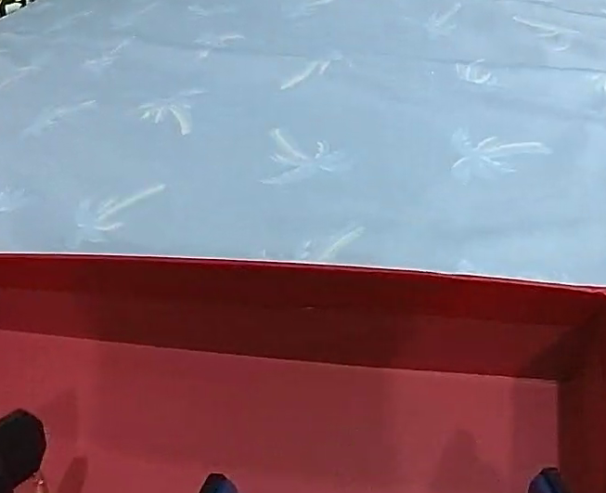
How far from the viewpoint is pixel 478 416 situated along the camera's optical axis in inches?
6.03

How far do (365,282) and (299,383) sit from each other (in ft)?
0.15

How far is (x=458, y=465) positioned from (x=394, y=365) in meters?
0.04

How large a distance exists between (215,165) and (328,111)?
6.6 centimetres

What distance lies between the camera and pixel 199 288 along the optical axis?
0.521 feet

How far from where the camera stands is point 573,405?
0.471 feet

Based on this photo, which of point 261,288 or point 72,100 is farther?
point 72,100

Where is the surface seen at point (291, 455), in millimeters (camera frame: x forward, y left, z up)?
(157, 4, -59)

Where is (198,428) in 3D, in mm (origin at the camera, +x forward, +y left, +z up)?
(167, 33, -54)

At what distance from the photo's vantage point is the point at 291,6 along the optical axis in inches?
16.70

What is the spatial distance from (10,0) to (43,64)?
312 millimetres

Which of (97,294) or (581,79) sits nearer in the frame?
(97,294)

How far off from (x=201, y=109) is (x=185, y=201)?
8.4 centimetres

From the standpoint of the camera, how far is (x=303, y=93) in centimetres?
30.8

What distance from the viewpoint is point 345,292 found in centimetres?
14.7

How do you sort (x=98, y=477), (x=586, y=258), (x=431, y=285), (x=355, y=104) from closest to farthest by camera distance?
(x=431, y=285) < (x=98, y=477) < (x=586, y=258) < (x=355, y=104)

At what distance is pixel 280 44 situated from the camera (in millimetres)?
366

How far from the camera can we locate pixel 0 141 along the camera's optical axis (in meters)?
0.33

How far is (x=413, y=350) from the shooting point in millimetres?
159

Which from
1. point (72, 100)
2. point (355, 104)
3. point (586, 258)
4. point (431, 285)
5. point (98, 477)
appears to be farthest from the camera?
point (72, 100)

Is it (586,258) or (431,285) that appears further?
(586,258)

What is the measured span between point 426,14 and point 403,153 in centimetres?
18.4

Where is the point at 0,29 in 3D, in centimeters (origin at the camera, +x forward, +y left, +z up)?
(56.8, 35.3, 26.2)
